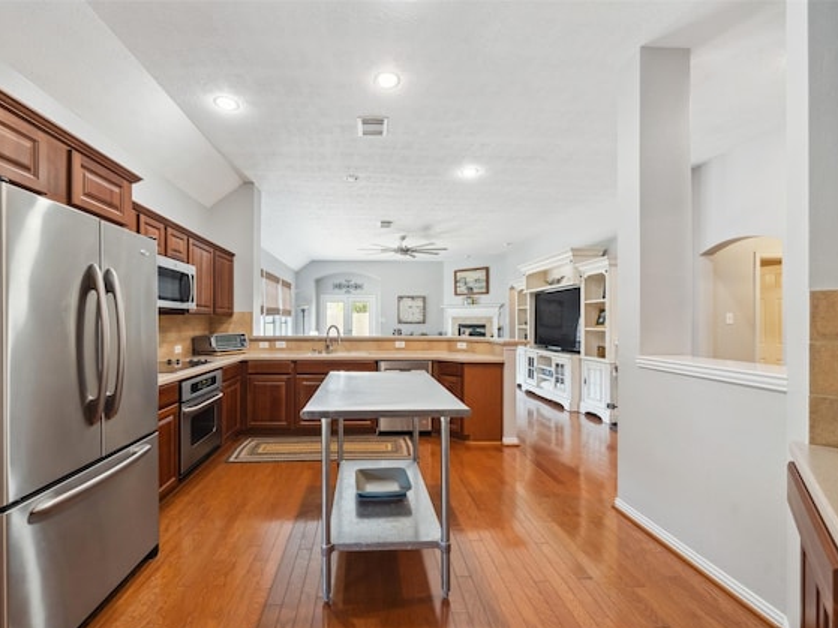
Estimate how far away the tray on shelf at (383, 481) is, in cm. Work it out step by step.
Endpoints: (355, 485), (411, 482)
Actual size: about 31.9 cm
Size in the image = sqrt((411 - 355)^2 + (485 - 482)^2) = 56 px
Focal length: about 400 px
Distance from the camera = focal length * actual size / size in the image = 400 * 31.9 / 56 = 227.9 cm
